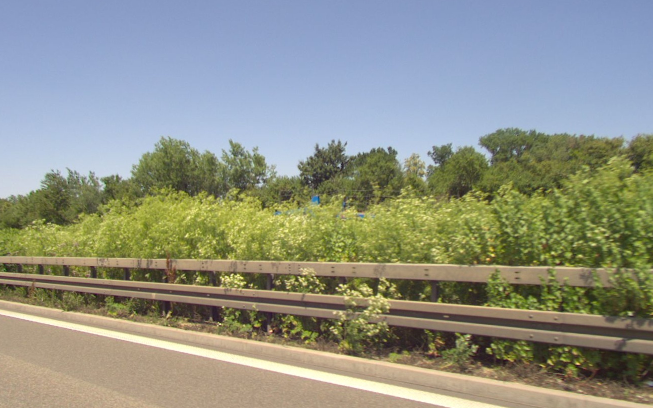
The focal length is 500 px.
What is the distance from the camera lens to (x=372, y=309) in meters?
6.18

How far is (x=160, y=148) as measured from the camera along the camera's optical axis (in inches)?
2015

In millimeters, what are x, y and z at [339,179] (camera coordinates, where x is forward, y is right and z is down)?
(39884, 975, -1819)

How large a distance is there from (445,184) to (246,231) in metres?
29.0

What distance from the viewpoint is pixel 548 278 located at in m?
5.23

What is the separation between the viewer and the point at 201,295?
8038mm

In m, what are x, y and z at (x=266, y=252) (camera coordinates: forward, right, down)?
(7.74, -0.94, 0.73)

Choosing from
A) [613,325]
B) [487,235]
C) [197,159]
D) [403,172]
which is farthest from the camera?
[197,159]

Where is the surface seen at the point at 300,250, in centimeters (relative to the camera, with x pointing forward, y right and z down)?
(763, -41, 68)

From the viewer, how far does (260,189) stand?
45.0m

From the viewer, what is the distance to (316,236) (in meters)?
7.19

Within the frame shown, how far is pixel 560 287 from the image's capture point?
5195mm

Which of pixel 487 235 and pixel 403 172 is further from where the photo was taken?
pixel 403 172

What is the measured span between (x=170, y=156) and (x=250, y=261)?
42.6 m

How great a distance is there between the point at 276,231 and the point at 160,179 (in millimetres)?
46667

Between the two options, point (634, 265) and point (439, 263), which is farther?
point (439, 263)

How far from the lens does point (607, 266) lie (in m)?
5.04

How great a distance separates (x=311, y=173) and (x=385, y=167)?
18.9ft

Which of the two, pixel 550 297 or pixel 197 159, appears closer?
pixel 550 297

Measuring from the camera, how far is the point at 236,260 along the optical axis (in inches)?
306

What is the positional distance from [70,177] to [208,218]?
64741 mm

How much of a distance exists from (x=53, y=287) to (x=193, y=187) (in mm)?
39328

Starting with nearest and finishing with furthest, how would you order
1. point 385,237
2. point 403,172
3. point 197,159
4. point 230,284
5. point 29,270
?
point 385,237, point 230,284, point 29,270, point 403,172, point 197,159
